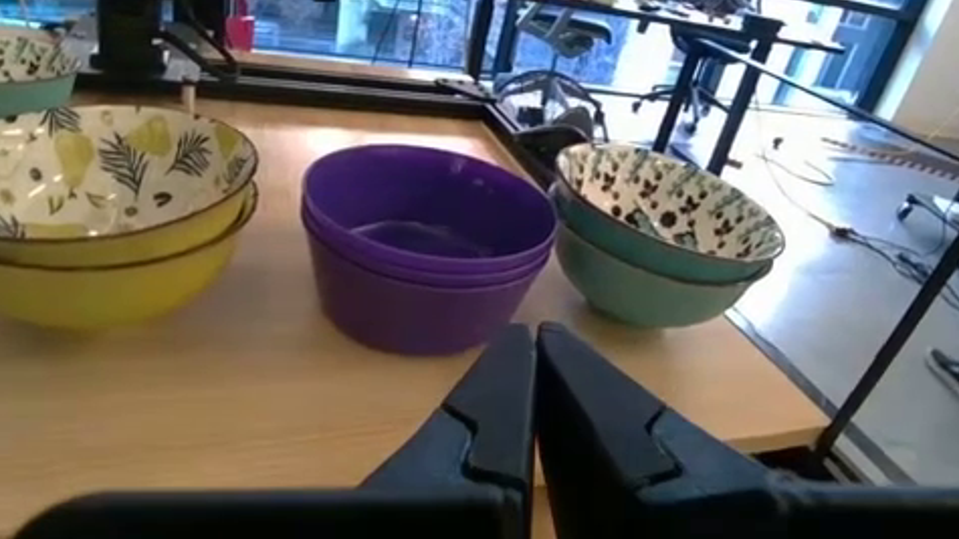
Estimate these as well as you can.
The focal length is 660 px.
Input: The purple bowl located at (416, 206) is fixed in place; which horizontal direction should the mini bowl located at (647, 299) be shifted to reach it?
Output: Left.
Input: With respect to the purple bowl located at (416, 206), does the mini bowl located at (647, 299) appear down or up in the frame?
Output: Down.
